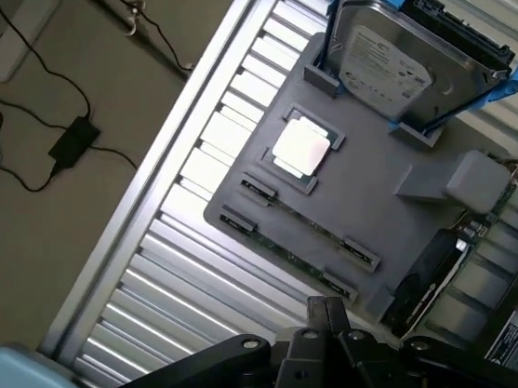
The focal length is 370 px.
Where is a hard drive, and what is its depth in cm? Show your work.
Pixel: (412, 57)
Opposite edges: (337, 10), (472, 98)
Span in the image = √((472 - 337)² + (98 - 10)²) = 161 px
True span ≈ 9.7 cm
Depth = focal length · true span / span in the image = 370 · 9.7 / 161 = 22.3 cm
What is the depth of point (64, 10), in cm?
119.7
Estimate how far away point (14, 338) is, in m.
1.25
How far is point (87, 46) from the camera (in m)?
1.20
